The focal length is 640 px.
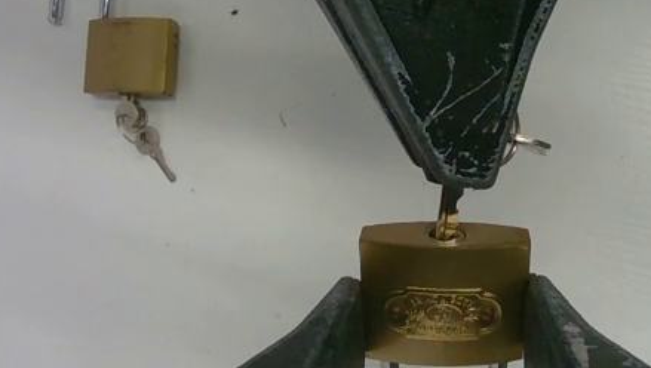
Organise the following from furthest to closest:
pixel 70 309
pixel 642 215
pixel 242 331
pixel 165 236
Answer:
pixel 70 309 > pixel 165 236 > pixel 242 331 > pixel 642 215

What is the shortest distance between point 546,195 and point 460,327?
22.7cm

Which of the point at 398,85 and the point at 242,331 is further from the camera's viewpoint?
the point at 242,331

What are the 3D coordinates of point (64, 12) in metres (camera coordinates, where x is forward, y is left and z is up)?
(0.508, 0.182, 0.122)

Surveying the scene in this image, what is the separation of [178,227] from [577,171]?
0.266 m

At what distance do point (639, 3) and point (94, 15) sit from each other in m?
0.370

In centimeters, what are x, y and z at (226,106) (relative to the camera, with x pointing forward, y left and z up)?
(44.1, 6.2, 5.0)

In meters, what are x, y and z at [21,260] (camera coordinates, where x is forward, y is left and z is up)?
(0.523, 0.219, -0.057)

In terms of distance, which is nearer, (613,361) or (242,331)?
(613,361)

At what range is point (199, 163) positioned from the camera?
1.478 ft

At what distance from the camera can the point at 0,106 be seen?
53.6 centimetres

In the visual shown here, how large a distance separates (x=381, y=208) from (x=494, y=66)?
27.8 cm

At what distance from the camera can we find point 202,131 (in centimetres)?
45.0

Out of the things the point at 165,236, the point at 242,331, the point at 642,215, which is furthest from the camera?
the point at 165,236

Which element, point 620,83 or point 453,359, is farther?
point 620,83

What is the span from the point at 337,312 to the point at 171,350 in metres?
0.366

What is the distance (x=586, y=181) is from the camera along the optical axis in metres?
0.332

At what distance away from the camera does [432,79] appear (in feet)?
0.366

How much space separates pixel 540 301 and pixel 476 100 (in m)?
0.040

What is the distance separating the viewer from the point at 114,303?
18.95 inches

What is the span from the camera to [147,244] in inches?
18.47

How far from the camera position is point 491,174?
121 millimetres

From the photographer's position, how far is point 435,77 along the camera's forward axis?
111 mm
